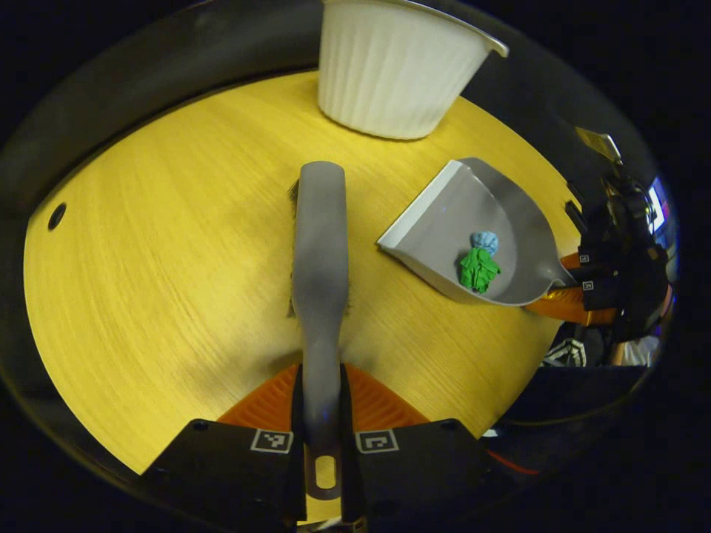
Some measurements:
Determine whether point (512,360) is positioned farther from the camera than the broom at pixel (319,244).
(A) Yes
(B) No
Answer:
A
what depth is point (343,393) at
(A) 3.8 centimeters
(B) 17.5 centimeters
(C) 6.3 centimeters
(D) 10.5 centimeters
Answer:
D
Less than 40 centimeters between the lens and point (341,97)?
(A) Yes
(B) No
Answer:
A
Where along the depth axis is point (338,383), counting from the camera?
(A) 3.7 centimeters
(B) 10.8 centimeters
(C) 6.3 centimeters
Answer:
B
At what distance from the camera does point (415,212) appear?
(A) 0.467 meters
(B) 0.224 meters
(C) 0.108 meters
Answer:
B
